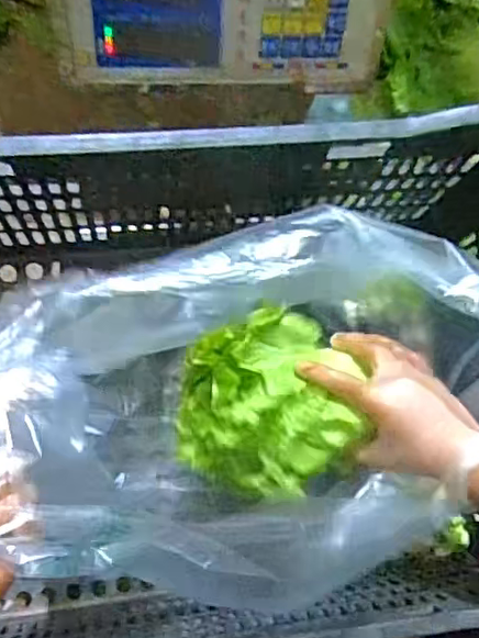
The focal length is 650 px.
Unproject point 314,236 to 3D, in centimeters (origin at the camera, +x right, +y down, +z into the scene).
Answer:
(5.1, -5.1, 45.9)

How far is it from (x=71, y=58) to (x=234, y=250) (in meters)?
0.184

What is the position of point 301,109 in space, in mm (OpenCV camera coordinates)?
(75, -238, 844)

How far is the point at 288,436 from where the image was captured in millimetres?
491

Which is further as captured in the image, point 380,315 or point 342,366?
point 380,315

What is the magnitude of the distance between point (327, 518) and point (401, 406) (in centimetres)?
11.0

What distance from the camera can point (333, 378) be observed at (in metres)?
0.518

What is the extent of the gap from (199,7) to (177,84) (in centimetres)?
5.4

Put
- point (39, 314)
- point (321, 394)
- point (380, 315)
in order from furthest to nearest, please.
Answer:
point (380, 315), point (321, 394), point (39, 314)

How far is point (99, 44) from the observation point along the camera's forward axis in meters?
0.509

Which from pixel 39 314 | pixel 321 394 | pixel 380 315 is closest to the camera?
pixel 39 314

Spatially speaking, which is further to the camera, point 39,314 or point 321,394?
point 321,394

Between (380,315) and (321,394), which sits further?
(380,315)

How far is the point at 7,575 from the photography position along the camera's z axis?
31.8 centimetres

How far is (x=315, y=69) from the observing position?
543mm

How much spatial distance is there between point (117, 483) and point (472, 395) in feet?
1.144

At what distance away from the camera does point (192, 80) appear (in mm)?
538

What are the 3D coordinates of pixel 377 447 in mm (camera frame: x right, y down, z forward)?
(114, 109, 524)

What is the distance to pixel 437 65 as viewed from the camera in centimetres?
86.0

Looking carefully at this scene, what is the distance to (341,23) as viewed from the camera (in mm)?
526

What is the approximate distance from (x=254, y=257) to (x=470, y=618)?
321 millimetres

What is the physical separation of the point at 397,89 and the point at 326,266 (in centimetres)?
45.6

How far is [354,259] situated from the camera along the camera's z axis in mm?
462
